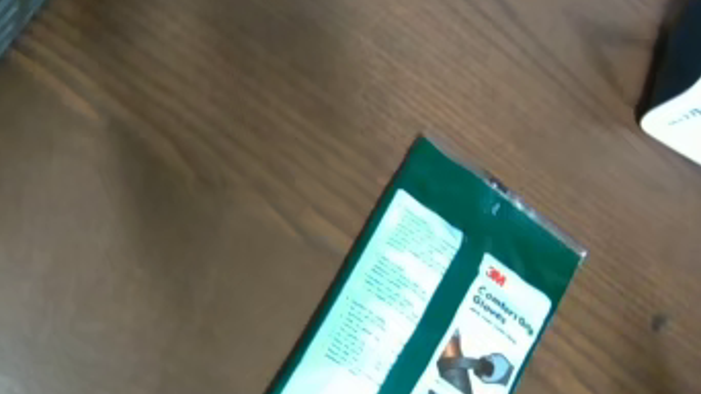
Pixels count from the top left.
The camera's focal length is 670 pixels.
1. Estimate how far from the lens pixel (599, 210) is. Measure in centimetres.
50.4 cm.
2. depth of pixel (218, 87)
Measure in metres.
0.396 m.
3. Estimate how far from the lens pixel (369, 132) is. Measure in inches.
17.1 in.
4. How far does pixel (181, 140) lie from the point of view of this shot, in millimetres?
380 mm.
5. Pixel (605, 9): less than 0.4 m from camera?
No.
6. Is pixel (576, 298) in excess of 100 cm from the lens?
No.
